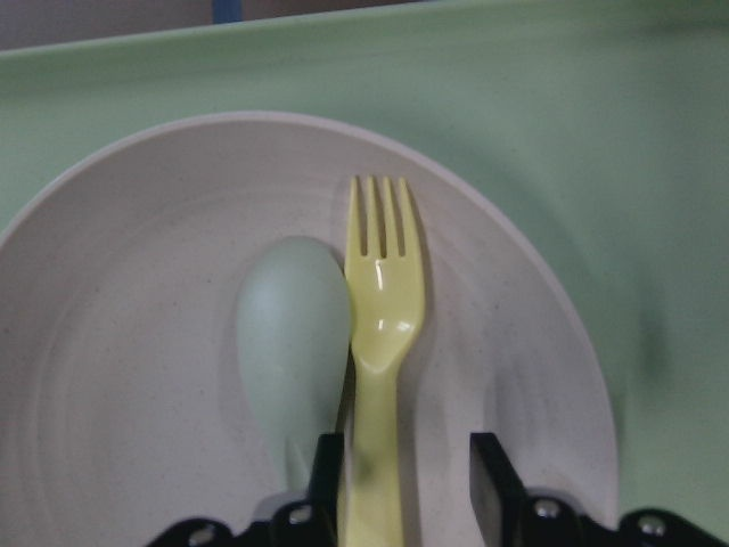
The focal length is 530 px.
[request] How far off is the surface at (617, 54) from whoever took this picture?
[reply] Around 164mm
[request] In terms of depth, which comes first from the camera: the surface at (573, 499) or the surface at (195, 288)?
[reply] The surface at (573, 499)
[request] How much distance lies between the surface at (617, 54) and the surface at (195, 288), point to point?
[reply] Around 154mm
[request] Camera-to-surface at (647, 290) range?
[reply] Around 163mm
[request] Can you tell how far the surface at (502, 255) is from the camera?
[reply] Around 155mm
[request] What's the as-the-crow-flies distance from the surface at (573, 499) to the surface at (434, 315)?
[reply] Around 67mm
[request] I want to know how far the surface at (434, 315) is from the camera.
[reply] Around 168mm
